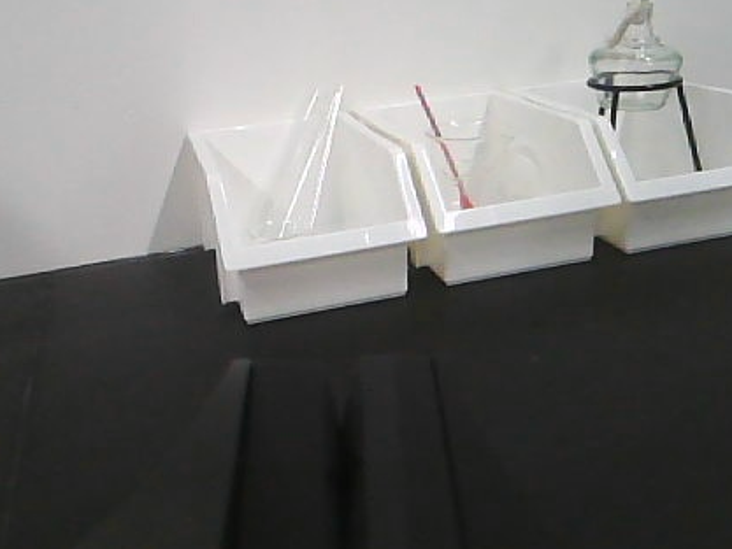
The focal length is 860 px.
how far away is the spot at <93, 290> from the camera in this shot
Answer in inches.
29.3 in

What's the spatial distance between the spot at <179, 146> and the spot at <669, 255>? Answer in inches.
17.4 in

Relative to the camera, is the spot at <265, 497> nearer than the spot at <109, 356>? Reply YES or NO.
YES

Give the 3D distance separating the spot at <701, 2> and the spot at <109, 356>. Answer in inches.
27.5 in

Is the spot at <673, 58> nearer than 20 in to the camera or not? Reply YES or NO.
NO

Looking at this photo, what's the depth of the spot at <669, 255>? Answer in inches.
28.3 in

